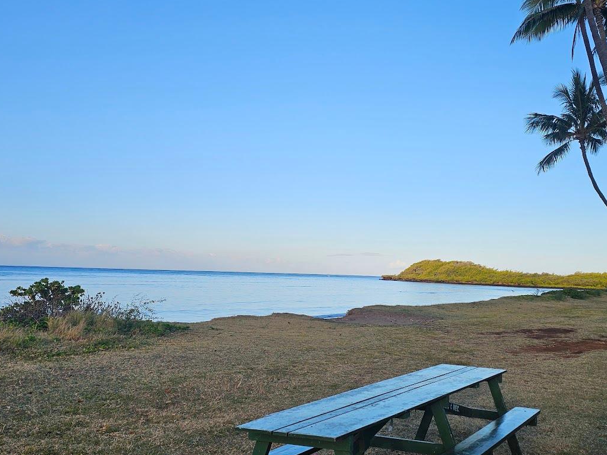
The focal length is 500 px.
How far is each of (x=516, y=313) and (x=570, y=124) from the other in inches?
365

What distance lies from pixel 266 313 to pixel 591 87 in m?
15.3

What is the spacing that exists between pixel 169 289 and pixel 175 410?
90.7 ft

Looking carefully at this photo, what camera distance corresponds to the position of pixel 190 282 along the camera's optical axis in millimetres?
47159

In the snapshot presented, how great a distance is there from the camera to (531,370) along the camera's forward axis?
6.78 metres

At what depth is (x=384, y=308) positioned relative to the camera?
56.5 ft

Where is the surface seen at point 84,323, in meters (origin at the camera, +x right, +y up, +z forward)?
(-3.98, -1.78, 9.36)

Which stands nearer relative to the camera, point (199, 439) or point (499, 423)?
point (499, 423)

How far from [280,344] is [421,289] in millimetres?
38886

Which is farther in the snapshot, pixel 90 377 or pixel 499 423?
pixel 90 377

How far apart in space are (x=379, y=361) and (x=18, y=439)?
4.90 m

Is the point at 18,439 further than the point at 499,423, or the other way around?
the point at 18,439

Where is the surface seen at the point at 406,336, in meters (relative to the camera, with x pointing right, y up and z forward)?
(2.17, -2.30, 10.37)

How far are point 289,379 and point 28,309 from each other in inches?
250

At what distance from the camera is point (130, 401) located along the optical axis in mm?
5117

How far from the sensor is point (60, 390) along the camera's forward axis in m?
5.46

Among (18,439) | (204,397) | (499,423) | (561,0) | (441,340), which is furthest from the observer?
(561,0)

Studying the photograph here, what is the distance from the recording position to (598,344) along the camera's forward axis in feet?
30.4

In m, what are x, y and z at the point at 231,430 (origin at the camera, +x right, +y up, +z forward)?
(-0.60, -1.71, 4.21)

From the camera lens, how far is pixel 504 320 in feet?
46.5

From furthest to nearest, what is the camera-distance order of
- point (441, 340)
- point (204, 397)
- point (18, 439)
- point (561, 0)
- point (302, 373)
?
1. point (561, 0)
2. point (441, 340)
3. point (302, 373)
4. point (204, 397)
5. point (18, 439)

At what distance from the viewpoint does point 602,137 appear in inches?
848

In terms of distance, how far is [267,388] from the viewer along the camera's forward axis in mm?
5709
